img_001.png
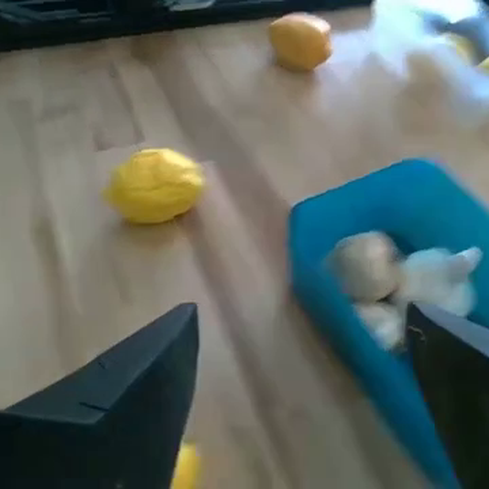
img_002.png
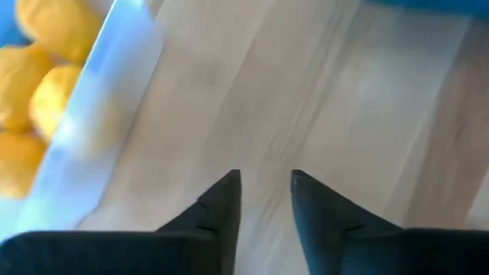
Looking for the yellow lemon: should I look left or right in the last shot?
Left
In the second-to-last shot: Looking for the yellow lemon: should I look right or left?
Left
